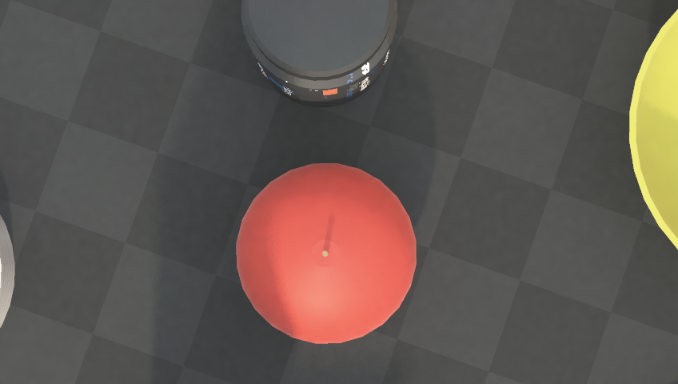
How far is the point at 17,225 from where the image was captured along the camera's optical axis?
1.942 feet

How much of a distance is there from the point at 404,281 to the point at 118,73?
0.179 metres

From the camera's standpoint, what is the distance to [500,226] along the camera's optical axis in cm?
59.2

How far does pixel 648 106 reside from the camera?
56.8cm

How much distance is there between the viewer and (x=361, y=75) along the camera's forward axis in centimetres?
51.9

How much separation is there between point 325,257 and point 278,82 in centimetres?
8.2

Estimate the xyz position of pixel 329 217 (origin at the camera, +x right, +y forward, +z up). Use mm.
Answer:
(-4, 518, -11)

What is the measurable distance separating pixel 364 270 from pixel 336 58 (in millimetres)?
91

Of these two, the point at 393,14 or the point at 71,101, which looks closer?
the point at 393,14

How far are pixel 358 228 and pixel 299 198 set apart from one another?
2.9 centimetres

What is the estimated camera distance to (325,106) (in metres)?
0.582

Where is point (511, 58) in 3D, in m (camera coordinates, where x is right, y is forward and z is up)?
(0.085, 0.595, 0.065)

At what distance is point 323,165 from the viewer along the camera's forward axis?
54.5 cm

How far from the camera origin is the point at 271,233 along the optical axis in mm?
522

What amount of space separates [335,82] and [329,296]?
0.091 metres

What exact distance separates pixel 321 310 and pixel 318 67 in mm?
104

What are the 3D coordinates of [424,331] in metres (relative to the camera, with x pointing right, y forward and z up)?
(0.042, 0.589, -0.068)

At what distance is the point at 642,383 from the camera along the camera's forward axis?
588mm

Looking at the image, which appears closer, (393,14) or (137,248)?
(393,14)

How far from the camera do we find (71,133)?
0.594 m
